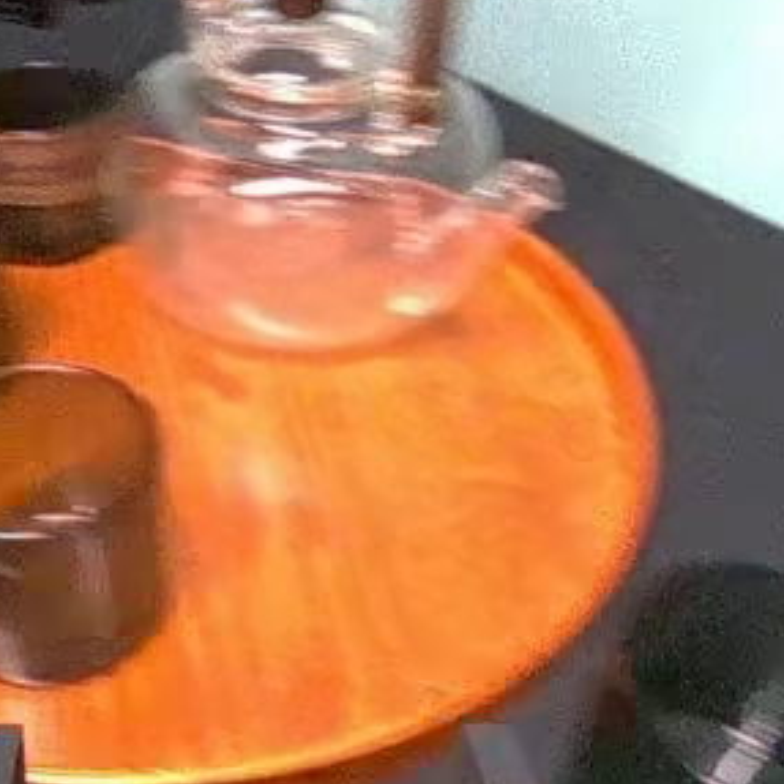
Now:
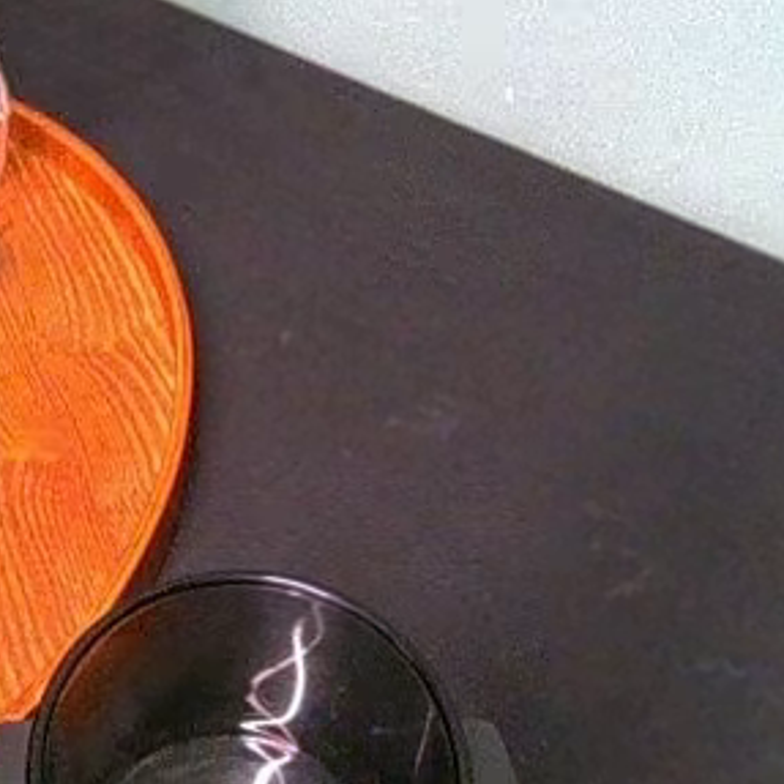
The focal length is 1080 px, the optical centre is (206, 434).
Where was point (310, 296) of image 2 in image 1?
[732, 394]
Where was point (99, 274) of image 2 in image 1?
[548, 351]
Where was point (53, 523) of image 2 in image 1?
[527, 533]
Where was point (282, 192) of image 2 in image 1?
[700, 308]
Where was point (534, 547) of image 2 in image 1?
out of view
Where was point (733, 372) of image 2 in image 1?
out of view
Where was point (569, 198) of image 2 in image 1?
out of view
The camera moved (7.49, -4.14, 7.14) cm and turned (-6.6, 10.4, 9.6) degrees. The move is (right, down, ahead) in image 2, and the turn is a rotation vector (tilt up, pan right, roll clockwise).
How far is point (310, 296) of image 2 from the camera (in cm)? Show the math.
In image 1: (732, 394)
Lens distortion: small
With the camera's turn undone = (732, 394) rotated by (6.6, -10.4, -9.6) degrees = (490, 208)
Parallax in x = 490 - 310 = 180 px
Pixels from centre = 490 - 206 = 284 px
Depth = (focal length · move right - pixels from centre · move ahead) / parallax = (1080 · 7.49 - 284 · 7.14) / 180 = (8089.2 - 2027.76) / 180 = 6061.44 / 180 = 33.7 cm
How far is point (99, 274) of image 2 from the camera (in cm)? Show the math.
In image 1: (548, 351)
Lens distortion: small
With the camera's turn undone = (548, 351) rotated by (6.6, -10.4, -9.6) degrees = (318, 191)
Parallax in x = 318 - 99 = 219 px
Pixels from centre = 318 - 206 = 112 px
Depth = (focal length · move right - pixels from centre · move ahead) / parallax = (1080 · 7.49 - 112 · 7.14) / 219 = (8089.2 - 799.68) / 219 = 7289.52 / 219 = 33.3 cm
